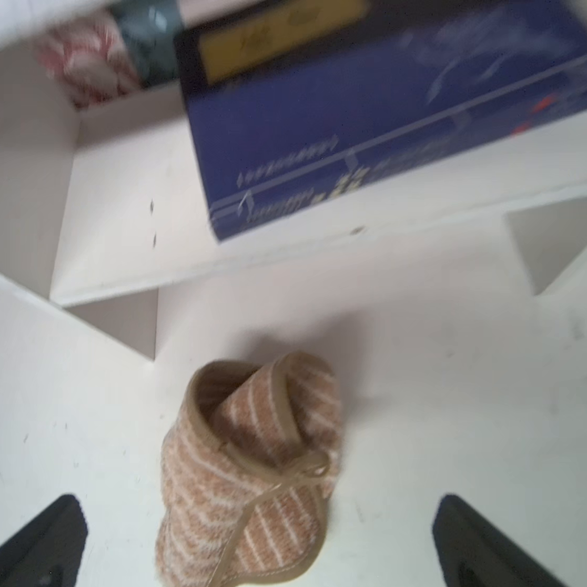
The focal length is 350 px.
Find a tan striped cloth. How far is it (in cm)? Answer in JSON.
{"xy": [251, 450], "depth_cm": 20.9}
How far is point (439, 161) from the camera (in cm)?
17.3
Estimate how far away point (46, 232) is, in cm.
22.0
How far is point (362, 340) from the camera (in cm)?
28.4
